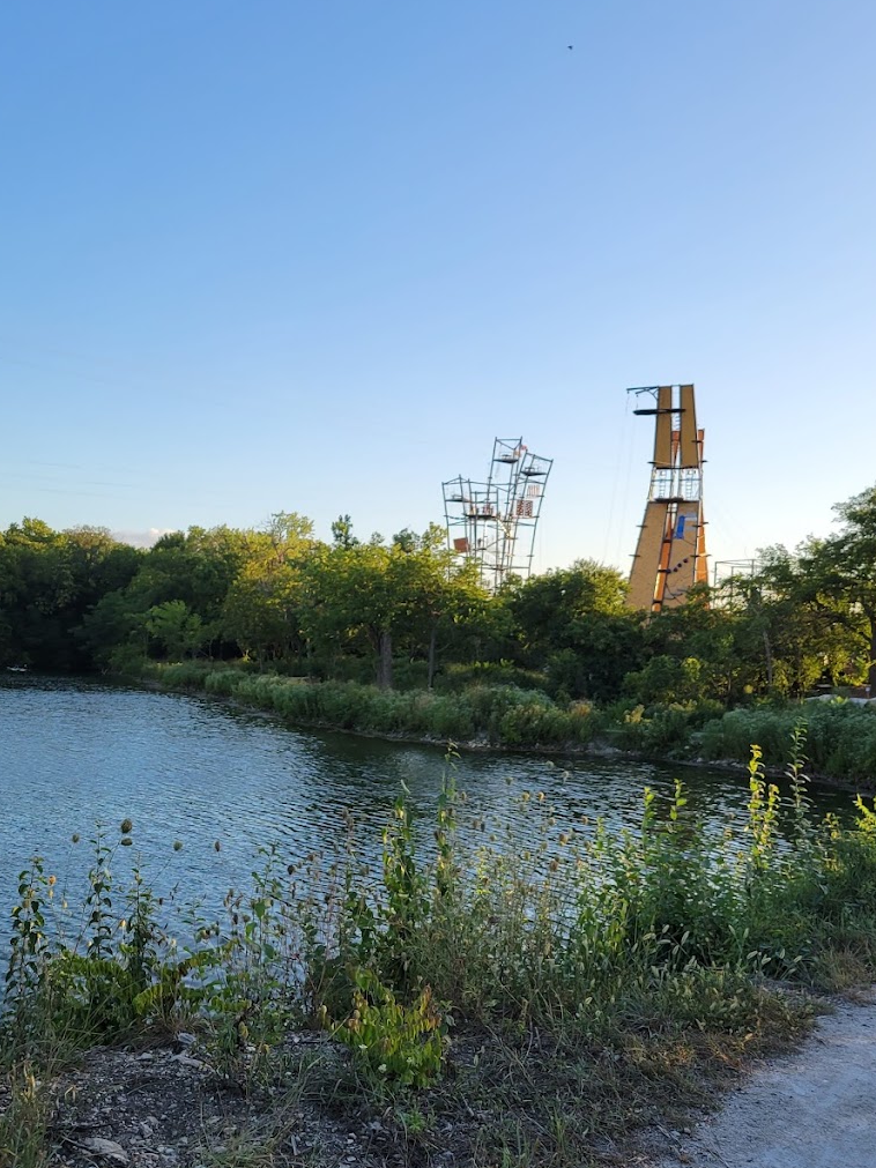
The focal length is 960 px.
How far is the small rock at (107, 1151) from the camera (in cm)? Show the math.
Edges: (80, 1142), (129, 1162)
Real size ≈ 20.1 cm
Size in the image = √((129 - 80)² + (1162 - 1142)²) = 53 px
Depth = focal length · real size / size in the image = 960 · 20.1 / 53 = 364.1 cm
